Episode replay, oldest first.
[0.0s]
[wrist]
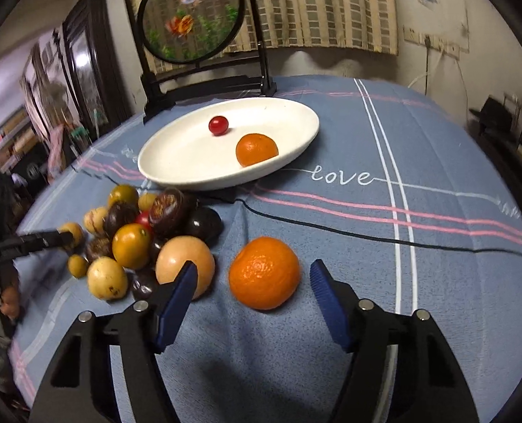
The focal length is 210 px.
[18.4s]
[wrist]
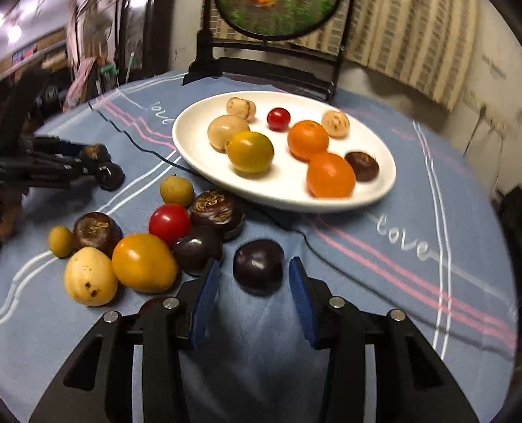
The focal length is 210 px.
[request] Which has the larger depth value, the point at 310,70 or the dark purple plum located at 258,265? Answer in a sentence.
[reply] The point at 310,70 is further away.
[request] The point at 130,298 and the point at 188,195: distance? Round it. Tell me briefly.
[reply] Around 9cm.
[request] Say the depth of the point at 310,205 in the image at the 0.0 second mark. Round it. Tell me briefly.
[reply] Close to 19cm.
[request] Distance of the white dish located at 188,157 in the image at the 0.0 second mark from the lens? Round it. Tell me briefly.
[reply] About 28cm.
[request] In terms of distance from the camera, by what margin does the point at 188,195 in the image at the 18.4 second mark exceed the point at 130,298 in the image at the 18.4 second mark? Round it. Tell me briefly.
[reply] Looks like 5cm.
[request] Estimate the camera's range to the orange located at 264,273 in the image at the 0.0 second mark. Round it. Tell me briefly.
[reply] 11cm or so.
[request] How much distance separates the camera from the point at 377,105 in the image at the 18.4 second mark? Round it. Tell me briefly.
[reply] Maybe 45cm.
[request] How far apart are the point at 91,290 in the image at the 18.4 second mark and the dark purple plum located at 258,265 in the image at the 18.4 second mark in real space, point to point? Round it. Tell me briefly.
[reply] About 10cm apart.
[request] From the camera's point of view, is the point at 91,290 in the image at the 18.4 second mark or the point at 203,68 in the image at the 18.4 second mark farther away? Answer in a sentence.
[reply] The point at 203,68 in the image at the 18.4 second mark is more distant.
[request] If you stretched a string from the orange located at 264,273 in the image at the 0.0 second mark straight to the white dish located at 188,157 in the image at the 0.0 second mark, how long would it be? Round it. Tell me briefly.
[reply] Approximately 23cm.
